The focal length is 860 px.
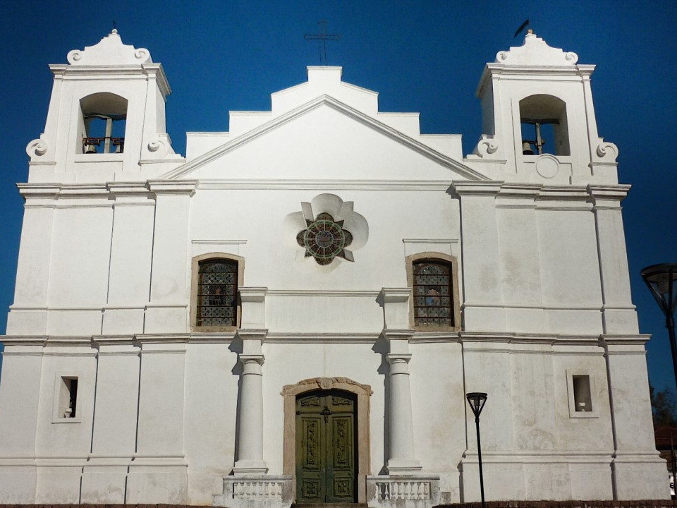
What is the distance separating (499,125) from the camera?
72.3 feet

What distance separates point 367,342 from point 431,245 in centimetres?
288

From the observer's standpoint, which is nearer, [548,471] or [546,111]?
[548,471]

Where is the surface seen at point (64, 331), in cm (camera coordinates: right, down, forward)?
(-649, 185, 2014)

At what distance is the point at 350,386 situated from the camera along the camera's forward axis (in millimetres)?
19617

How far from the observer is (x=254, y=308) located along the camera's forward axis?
19.9 m

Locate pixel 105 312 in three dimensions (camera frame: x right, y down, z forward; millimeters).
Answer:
(-5509, 1392, 20126)

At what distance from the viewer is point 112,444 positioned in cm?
1929

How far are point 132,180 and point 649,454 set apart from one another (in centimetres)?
1385

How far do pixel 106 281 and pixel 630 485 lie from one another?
1299cm

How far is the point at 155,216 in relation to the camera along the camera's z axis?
20723 mm

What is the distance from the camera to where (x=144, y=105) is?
865 inches

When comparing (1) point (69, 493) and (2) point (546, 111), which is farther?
(2) point (546, 111)

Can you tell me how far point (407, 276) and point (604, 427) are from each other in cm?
573

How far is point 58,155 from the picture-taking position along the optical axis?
21.6 metres

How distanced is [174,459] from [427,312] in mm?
6773

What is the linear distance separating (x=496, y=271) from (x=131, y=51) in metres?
11.0

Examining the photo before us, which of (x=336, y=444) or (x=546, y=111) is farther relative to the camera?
(x=546, y=111)

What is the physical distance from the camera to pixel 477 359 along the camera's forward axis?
65.3 ft

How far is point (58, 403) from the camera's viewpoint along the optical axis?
1975cm

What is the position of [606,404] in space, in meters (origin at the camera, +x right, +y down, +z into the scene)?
(6.23, 3.51, 20.03)
